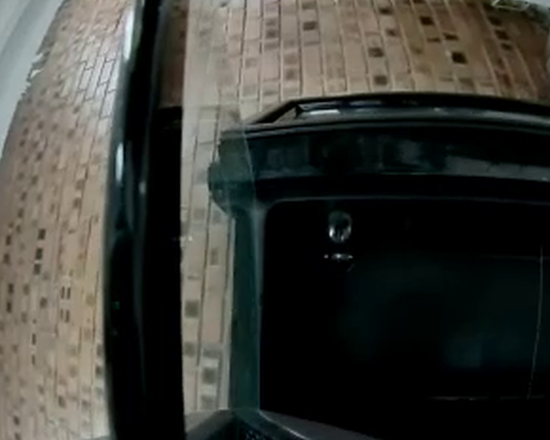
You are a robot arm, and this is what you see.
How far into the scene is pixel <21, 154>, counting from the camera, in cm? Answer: Roughly 105.0 centimeters.
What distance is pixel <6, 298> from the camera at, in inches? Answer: It's roughly 33.4 inches from the lens.
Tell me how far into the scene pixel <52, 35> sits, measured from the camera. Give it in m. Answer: It's 1.317 meters away.
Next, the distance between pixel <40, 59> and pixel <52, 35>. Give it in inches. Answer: Just about 7.9 inches.
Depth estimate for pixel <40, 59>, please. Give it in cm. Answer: Approximately 126.3 centimeters.
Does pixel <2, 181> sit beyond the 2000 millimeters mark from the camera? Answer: no
